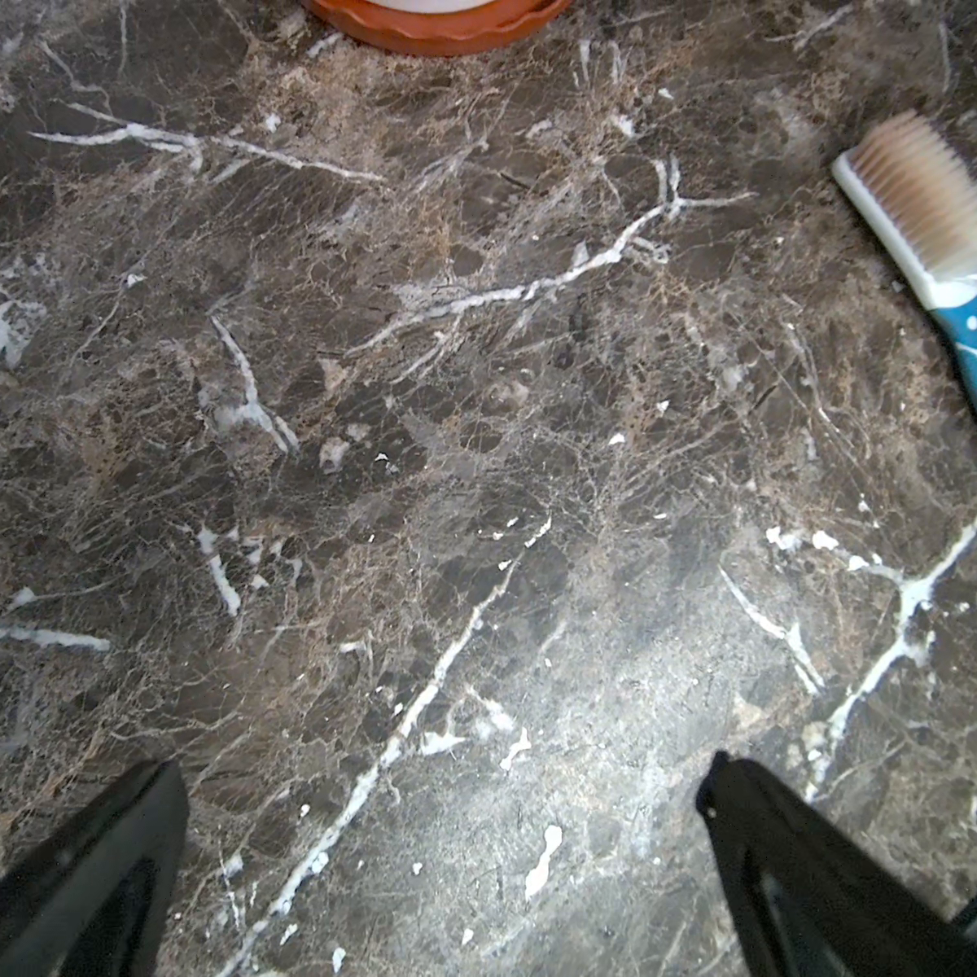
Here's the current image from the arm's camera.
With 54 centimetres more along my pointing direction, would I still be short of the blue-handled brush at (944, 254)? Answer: no
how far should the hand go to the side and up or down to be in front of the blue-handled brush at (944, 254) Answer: right: 24.4 centimetres / up: 5.7 centimetres
